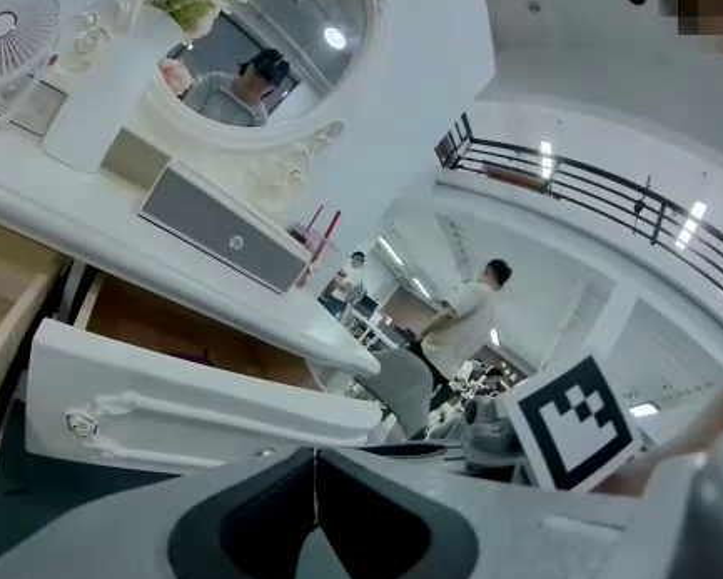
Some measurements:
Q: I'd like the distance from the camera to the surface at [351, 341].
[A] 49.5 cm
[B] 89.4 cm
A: A
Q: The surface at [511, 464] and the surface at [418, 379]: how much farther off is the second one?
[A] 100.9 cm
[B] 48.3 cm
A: A
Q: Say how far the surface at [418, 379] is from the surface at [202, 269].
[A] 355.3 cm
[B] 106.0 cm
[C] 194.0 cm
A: B
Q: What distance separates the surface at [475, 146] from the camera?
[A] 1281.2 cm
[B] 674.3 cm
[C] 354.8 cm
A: C
